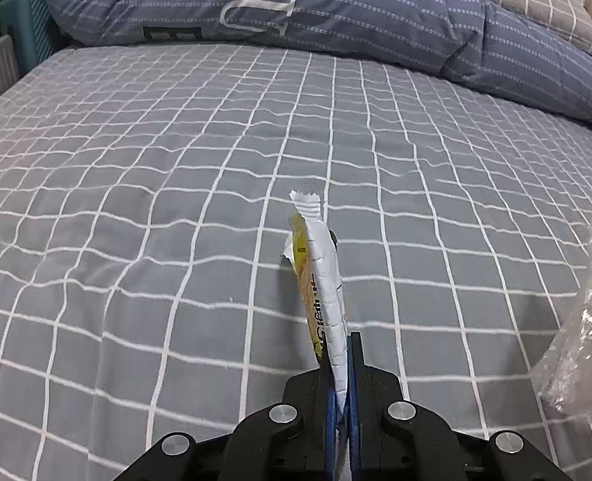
The distance between the camera and the grey checked bed near (120, 213) comes out to 26 centimeters.
The camera sees the spot at pixel (147, 189) at a depth of 28 centimeters.
The 3D distance between the spot at pixel (147, 189) and the grey checked bed near (120, 213) comes to 3 centimeters.
